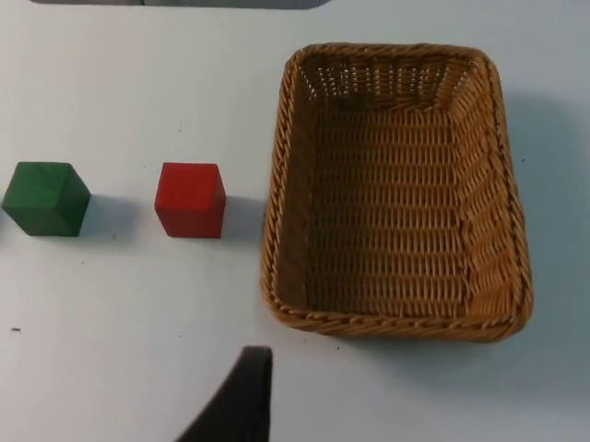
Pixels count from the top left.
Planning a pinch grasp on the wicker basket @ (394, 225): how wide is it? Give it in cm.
20 centimeters

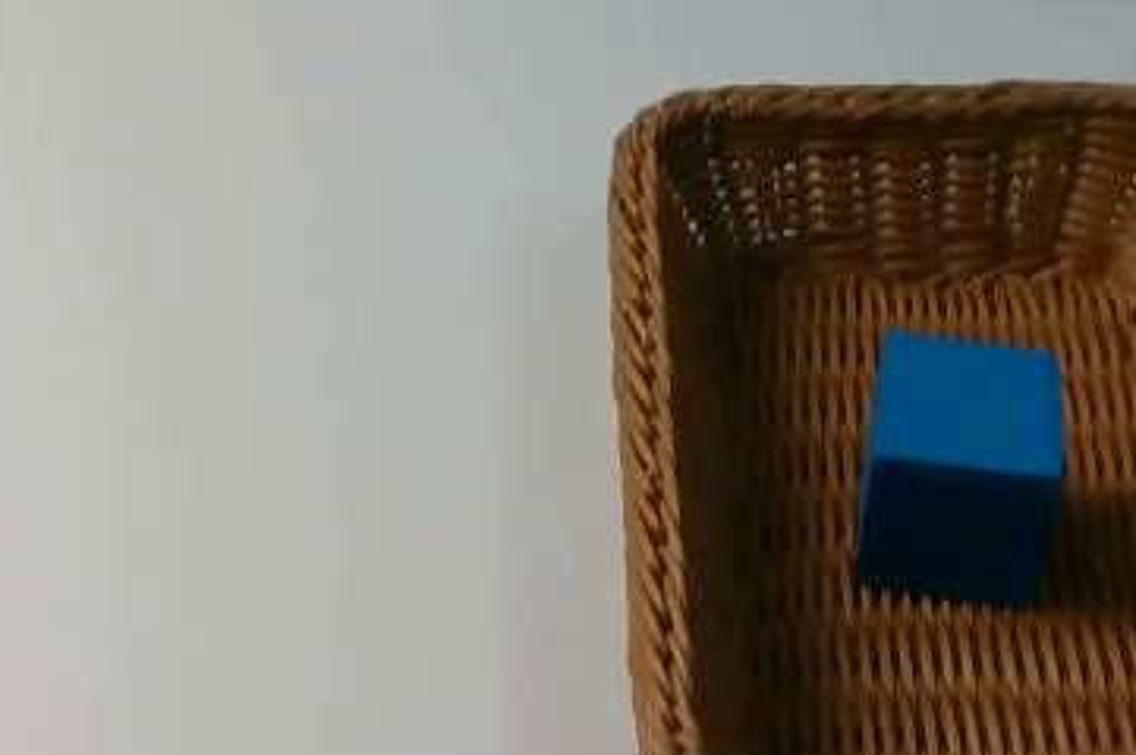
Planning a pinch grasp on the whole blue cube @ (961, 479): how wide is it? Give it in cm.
5 centimeters

